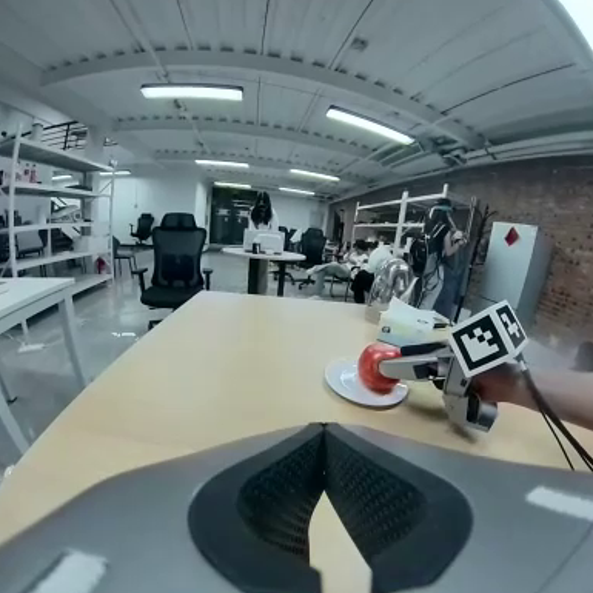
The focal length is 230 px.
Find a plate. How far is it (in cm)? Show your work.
Pixel: (341, 373)
Edge pixels: (325, 368), (399, 403)
Size in pixels = √((399 - 325)² + (403 - 368)²) = 82 px
True size ≈ 13.9 cm
Distance from the camera = focal length · true size / size in pixels = 230 · 13.9 / 82 = 39.0 cm
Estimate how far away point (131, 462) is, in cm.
18.4
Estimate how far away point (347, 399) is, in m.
0.356
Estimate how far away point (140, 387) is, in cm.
29.3
